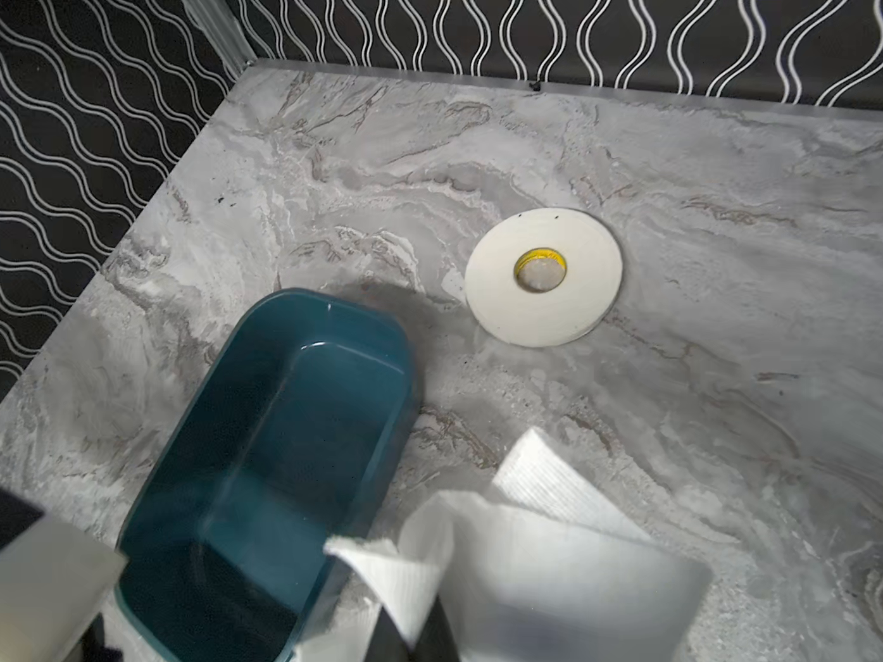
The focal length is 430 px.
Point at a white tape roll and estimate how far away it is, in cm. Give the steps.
Location: (561, 239)
Opposite edges: (465, 277), (621, 277)
Size in pixels = 621 − 465 = 156 px
True size ≈ 12.2 cm
Depth = focal length × true size / size in pixels = 430 × 12.2 / 156 = 33.6 cm
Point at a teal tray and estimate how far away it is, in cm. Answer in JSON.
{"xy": [278, 463], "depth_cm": 36.0}
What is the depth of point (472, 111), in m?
0.45
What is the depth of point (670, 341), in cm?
30.5
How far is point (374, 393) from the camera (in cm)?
35.8
